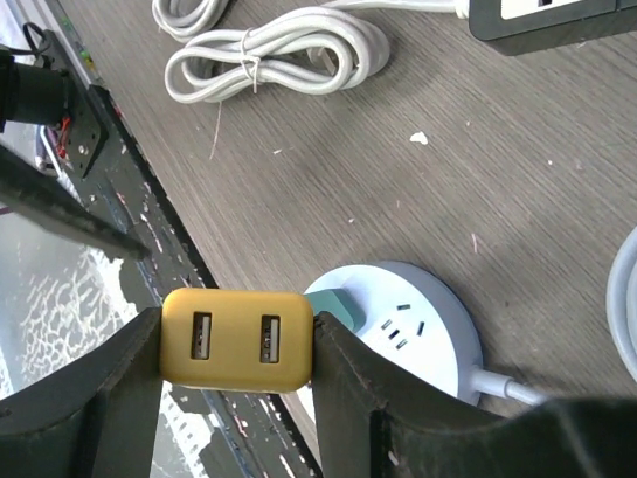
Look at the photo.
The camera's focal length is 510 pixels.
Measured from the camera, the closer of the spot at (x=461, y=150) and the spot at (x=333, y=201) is the spot at (x=461, y=150).
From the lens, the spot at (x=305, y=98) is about 0.340 meters away.
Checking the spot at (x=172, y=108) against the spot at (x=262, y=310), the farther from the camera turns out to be the spot at (x=172, y=108).
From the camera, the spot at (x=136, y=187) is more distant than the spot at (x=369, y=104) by 0.160 meters.
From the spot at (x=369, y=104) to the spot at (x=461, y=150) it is 0.064 meters.
